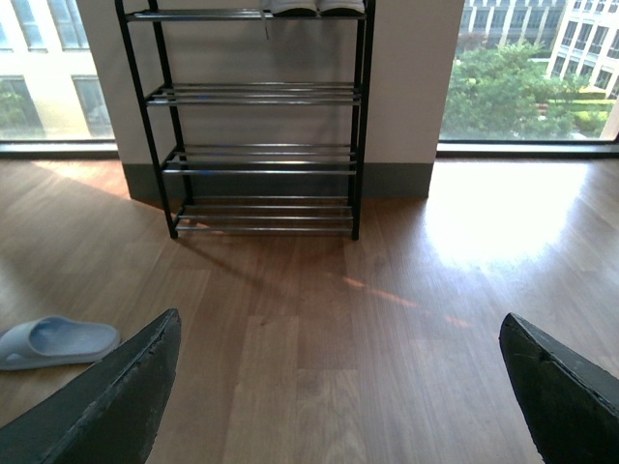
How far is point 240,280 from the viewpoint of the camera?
2.905 feet

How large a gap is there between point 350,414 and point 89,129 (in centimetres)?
140.9

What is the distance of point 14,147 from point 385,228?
1442mm

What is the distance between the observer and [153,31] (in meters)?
0.950

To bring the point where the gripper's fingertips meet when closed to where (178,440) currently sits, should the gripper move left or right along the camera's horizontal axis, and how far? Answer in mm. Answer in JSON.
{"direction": "left", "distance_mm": 207}

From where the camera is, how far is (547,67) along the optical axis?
1.396 metres

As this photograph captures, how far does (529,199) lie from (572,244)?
263 millimetres

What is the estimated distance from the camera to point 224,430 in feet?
1.944

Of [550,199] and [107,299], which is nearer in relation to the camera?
[107,299]

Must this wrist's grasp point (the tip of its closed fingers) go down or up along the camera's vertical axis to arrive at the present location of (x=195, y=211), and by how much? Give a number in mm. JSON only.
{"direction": "up", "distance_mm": 99}

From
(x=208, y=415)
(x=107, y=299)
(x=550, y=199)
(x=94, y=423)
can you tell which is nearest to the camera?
(x=94, y=423)

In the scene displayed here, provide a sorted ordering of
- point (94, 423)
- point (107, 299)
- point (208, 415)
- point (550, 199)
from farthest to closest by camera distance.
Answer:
point (550, 199), point (107, 299), point (208, 415), point (94, 423)

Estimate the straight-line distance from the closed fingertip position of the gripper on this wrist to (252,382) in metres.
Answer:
0.618

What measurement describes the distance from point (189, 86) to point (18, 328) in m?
0.684

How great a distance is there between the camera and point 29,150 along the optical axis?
4.810 ft

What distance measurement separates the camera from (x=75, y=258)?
95.9cm

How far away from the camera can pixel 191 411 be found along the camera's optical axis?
0.621 meters

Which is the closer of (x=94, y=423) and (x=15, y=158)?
(x=94, y=423)

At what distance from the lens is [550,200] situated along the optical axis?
1228 mm

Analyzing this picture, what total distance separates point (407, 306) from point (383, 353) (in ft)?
0.451

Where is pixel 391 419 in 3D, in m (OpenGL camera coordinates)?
(0.129, -0.289, -0.607)

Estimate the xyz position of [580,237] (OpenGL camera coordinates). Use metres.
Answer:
(0.739, -0.002, -1.040)

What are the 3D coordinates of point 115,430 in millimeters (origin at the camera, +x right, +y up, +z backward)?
(-36, -36, -70)

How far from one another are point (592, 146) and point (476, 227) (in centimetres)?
85.2

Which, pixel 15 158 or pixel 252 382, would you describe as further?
pixel 15 158

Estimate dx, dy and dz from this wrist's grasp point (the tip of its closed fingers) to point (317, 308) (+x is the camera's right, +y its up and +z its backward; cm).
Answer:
(0.9, -12.9, -70.9)

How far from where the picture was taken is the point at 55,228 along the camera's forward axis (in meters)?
1.084
